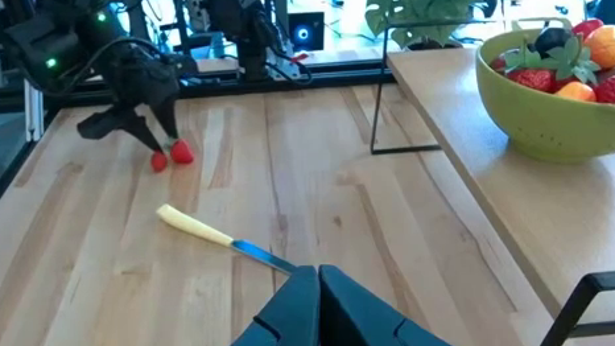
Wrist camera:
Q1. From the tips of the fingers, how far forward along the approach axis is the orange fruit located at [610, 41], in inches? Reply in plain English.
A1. Counting only the direction the gripper points, the orange fruit located at [610, 41] is ahead of the jaw tips by 8.6 in.

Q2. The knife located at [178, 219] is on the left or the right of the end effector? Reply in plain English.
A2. The lateral correction needed for the knife located at [178, 219] is to the left.

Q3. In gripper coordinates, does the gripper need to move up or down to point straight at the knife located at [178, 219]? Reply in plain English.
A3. To aim directly at the knife located at [178, 219], the end effector must shift, in its own frame, down.

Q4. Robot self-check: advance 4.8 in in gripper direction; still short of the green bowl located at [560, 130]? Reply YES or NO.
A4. YES

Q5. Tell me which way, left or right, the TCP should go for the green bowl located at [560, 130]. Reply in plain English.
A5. With respect to the fingers, the green bowl located at [560, 130] is located on the right.

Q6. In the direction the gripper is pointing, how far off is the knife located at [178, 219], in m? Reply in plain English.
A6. Along the gripper's pointing direction, the knife located at [178, 219] lies ahead of the fingertips by 0.383 m.

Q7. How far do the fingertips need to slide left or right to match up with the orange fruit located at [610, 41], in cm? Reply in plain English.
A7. Taken left-right from the claw, the orange fruit located at [610, 41] is located 21.2 cm to the right.

